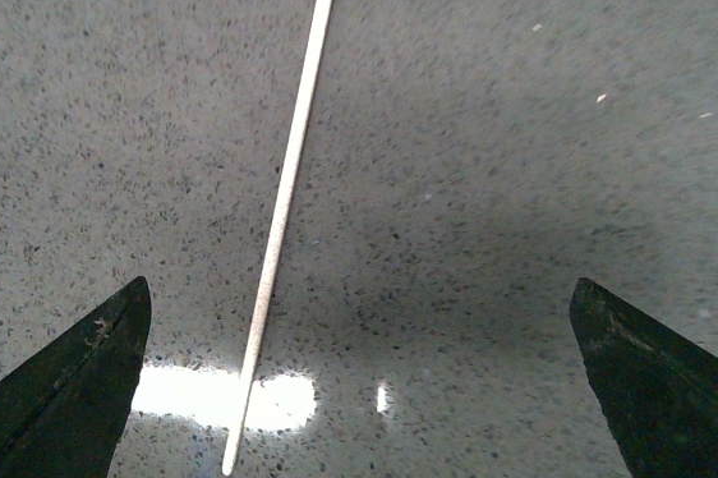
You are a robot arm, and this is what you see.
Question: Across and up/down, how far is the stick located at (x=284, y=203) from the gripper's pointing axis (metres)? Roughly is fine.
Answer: Left: 0.02 metres, down: 0.05 metres

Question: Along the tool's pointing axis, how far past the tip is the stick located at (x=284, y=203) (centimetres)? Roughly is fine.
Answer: 11 centimetres

